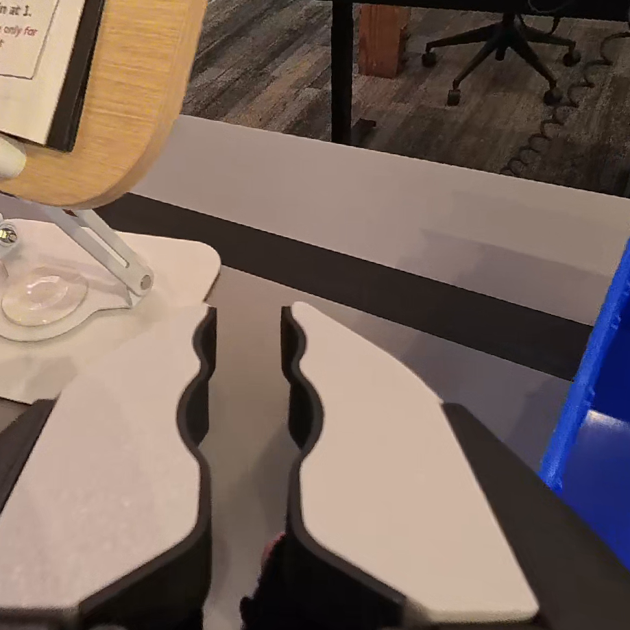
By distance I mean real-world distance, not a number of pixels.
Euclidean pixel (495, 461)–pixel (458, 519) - 14 mm.
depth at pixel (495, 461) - 86 mm.
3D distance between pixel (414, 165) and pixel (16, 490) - 464 mm.
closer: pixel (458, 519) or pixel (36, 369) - Pixel (458, 519).
